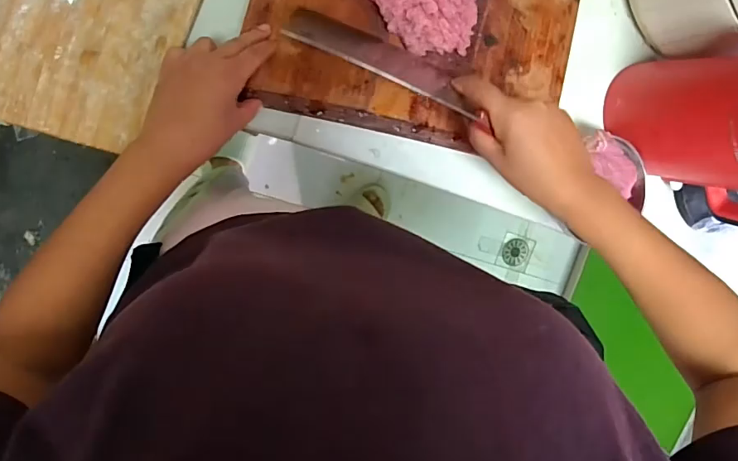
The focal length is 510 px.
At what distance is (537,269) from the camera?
1.358 meters

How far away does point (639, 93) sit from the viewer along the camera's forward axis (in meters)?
0.522

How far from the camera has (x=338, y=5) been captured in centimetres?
45.2

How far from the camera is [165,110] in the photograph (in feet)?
1.179

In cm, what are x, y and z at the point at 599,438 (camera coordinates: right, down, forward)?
(8.7, 8.0, 16.9)

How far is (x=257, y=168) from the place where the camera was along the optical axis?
1.238 m

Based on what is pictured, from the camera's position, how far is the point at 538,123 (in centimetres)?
38.0

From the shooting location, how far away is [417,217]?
1.268 m

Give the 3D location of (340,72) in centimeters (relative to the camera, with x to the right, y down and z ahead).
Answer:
(-2.9, -15.1, 47.0)

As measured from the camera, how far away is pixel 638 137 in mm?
537

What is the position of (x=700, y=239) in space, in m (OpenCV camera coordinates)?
(0.453, 0.009, 0.591)

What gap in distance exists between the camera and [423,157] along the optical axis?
1.738 ft
